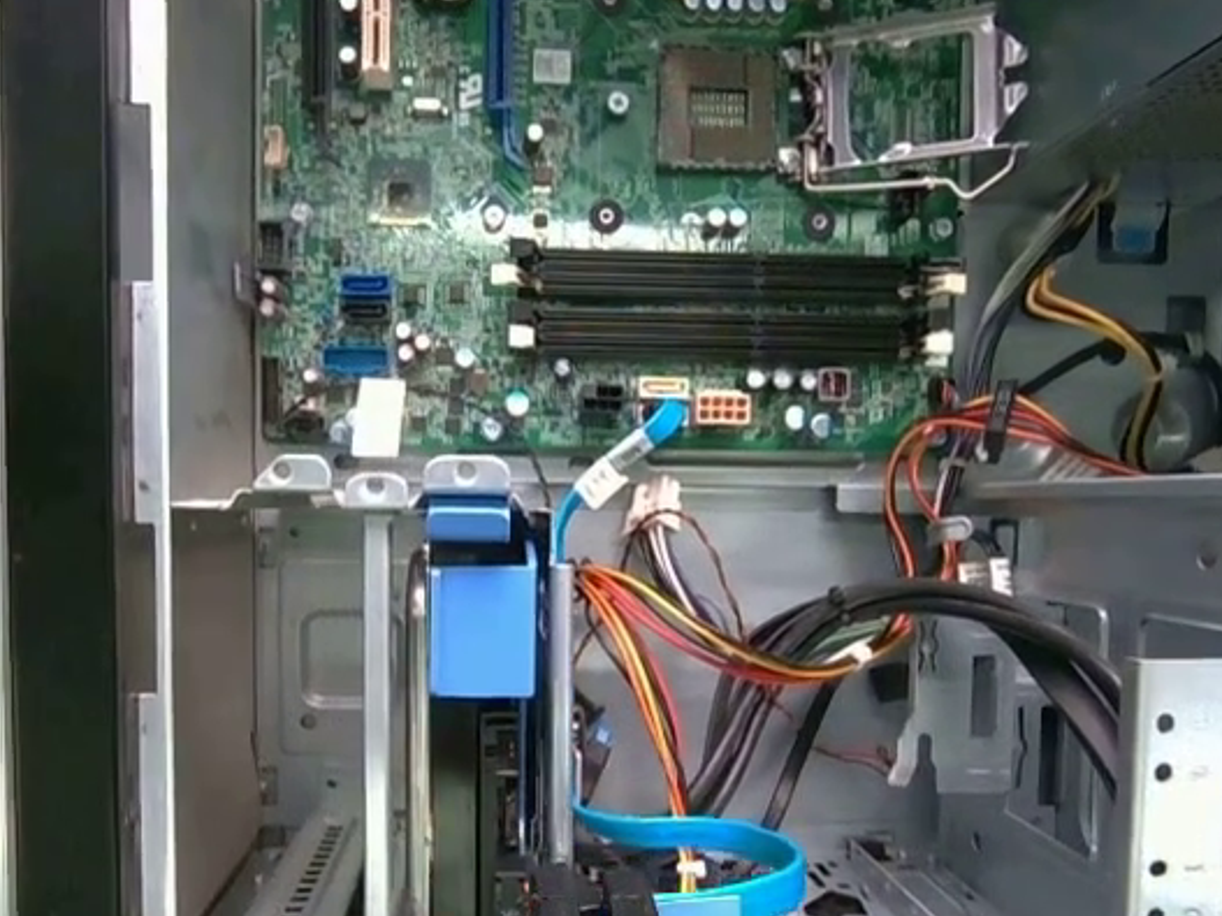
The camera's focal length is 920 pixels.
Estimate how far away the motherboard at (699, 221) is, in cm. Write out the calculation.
Actual span ≈ 24.4 cm
Opposite edges: (258, 221), (956, 221)
Span in the image = 956 − 258 = 698 px
Distance = focal length × actual span / span in the image = 920 × 24.4 / 698 = 32.2 cm
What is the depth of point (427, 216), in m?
0.318
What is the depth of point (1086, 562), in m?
0.253
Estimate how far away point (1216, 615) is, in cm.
20.6
